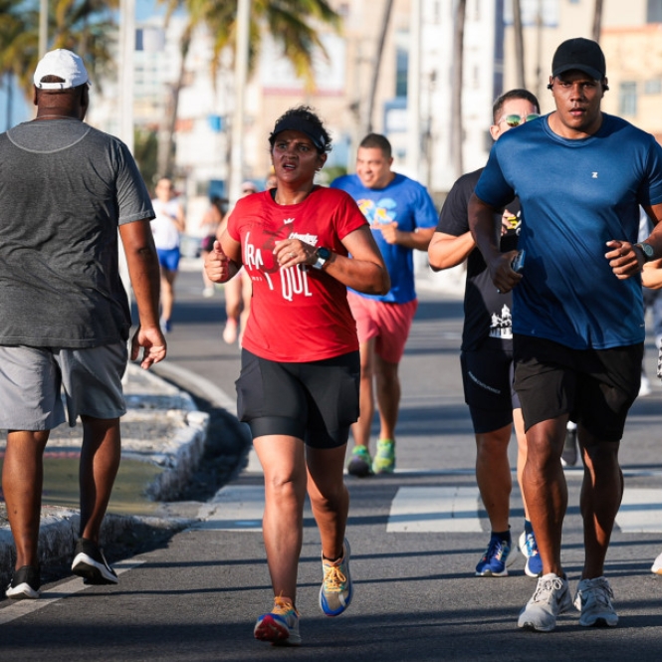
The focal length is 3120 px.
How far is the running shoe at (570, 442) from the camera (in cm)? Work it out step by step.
Opposite edges: (574, 422), (567, 468)
Physical span across the line of sight ≈ 26.2 cm
Apparent span = √((574 − 567)² + (468 − 422)²) = 47 px
Depth = focal length × physical span / apparent span = 3120 × 26.2 / 47 = 1739.2 cm
